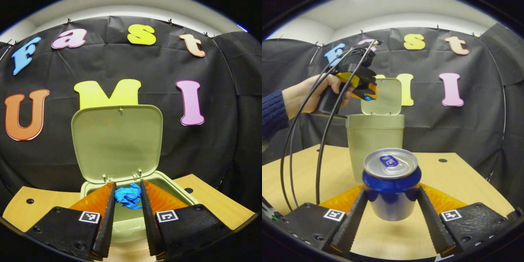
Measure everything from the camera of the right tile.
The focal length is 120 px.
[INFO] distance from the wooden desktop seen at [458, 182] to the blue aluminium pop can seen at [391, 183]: 45.6 centimetres
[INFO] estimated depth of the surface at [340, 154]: 73.3 centimetres
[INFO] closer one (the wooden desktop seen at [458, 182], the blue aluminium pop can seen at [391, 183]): the blue aluminium pop can
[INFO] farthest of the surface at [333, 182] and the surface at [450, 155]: the surface at [450, 155]
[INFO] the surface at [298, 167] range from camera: 44.8 centimetres
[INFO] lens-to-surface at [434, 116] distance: 78.8 centimetres
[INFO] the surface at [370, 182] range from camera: 9.7 centimetres
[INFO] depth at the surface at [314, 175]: 41.3 centimetres
